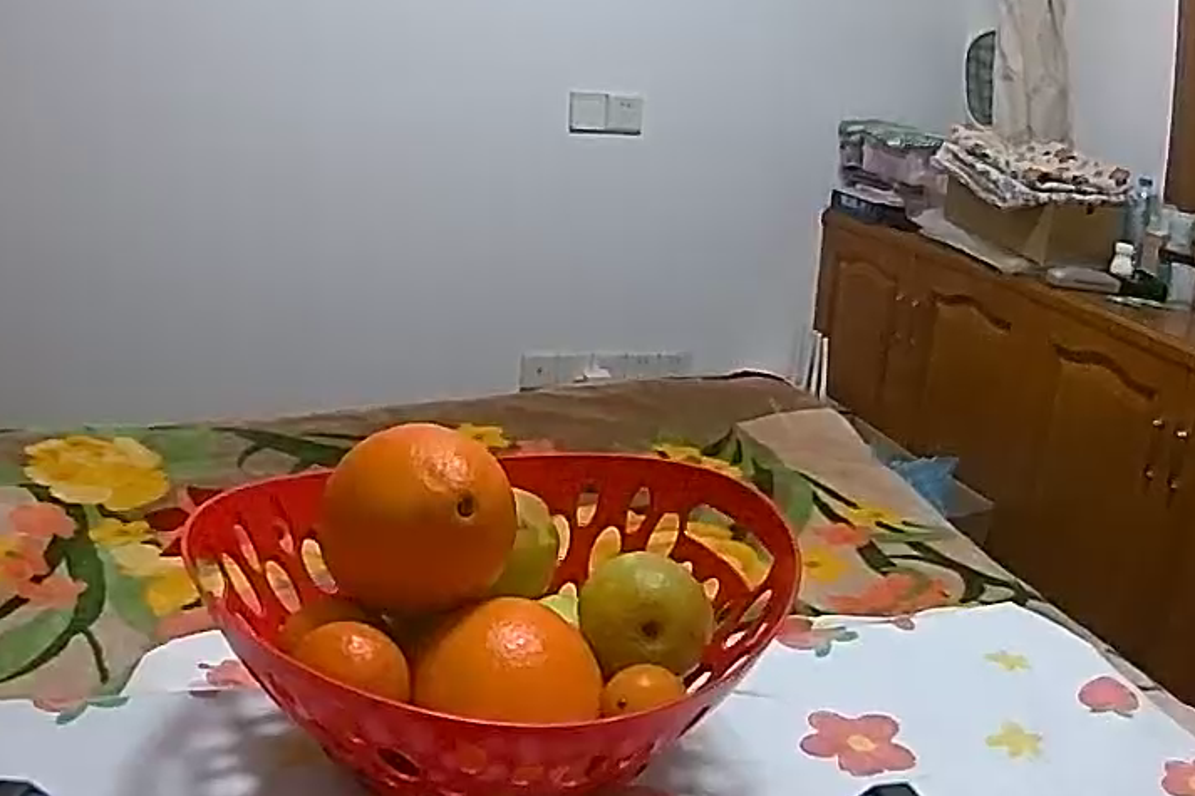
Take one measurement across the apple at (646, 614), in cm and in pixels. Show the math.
Actual span: about 5.1 cm
Opposite edges: (580, 614), (711, 614)
Span in the image = 711 - 580 = 131 px
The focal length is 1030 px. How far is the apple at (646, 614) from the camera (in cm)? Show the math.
Depth = focal length * actual span / span in the image = 1030 * 5.1 / 131 = 40.1 cm
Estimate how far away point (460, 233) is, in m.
2.20
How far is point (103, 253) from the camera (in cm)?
203.5
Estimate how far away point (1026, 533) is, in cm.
173.8
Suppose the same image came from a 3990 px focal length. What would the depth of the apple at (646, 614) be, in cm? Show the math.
Depth = focal length * actual span / span in the image = 3990 * 5.1 / 131 = 155.3 cm
